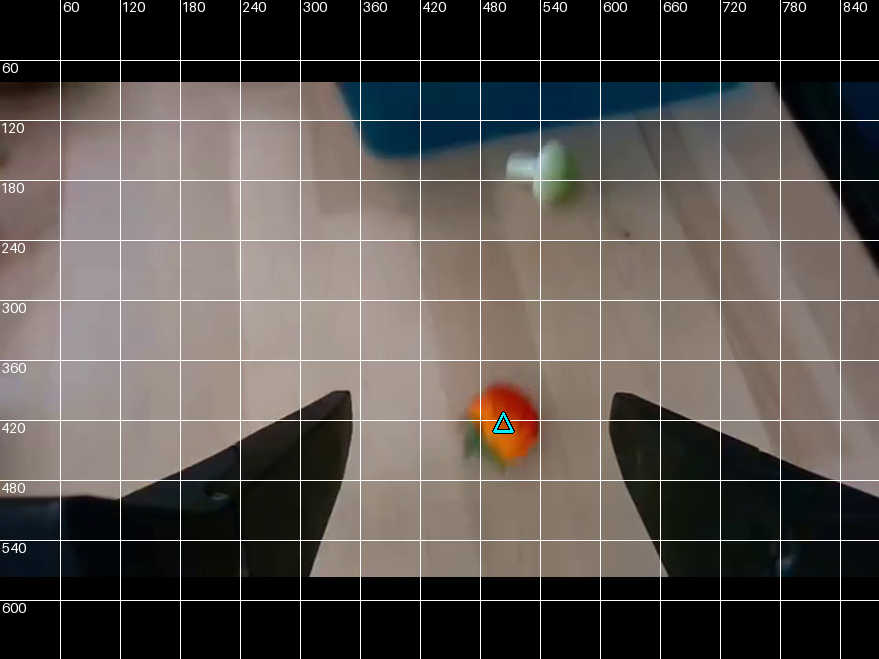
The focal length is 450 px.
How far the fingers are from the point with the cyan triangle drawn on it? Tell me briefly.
Close to 7.1 cm.

